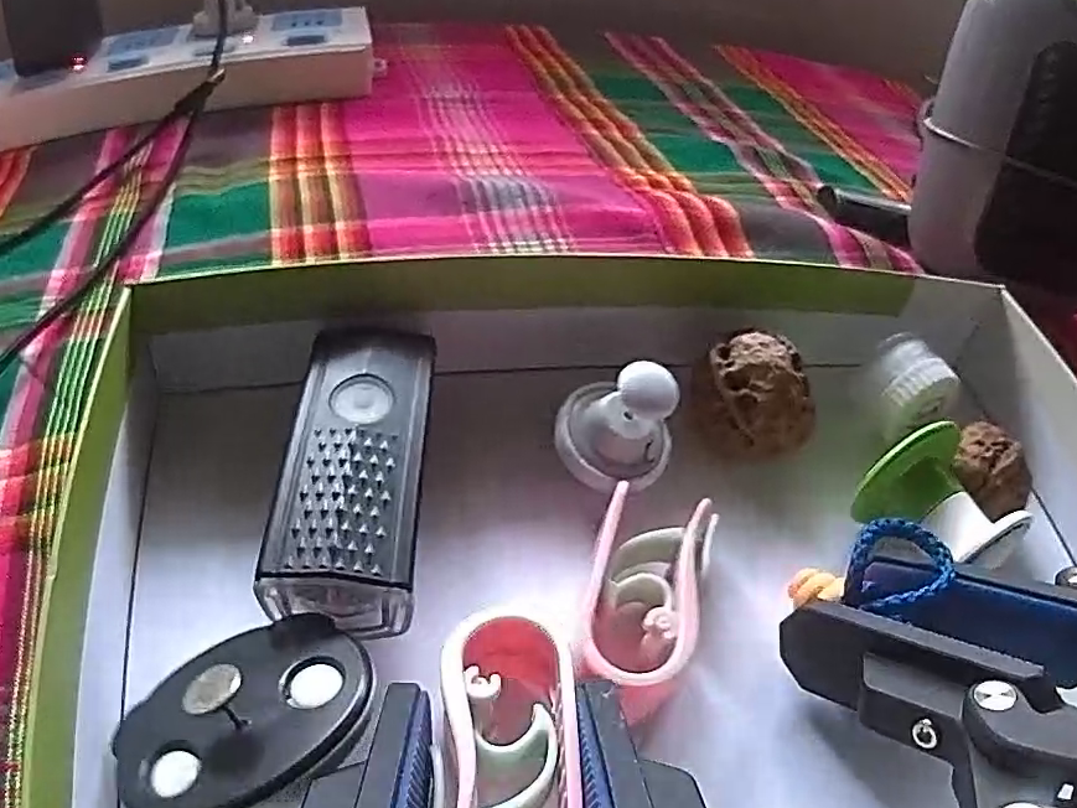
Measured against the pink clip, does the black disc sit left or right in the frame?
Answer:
Left.
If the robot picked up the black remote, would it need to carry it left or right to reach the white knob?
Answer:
Right.
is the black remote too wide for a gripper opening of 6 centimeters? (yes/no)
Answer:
No.
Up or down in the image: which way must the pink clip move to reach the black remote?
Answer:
Up.
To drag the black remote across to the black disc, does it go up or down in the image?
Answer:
Down.
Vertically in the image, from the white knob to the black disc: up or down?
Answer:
Down.
